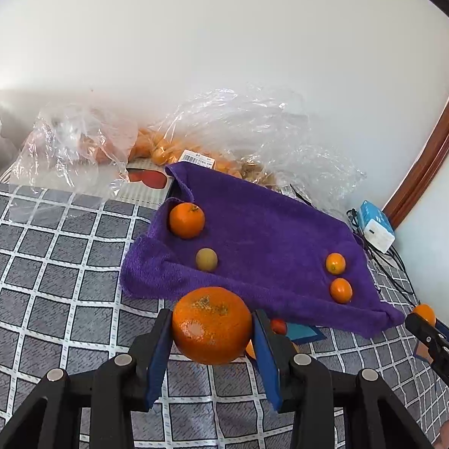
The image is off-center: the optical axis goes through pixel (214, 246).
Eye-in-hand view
### I need the 3D location of the large mandarin in the camera's coordinate frame (x forward, y right, z up). What is it in centimeters?
(10.0, 0.0, -3.0)

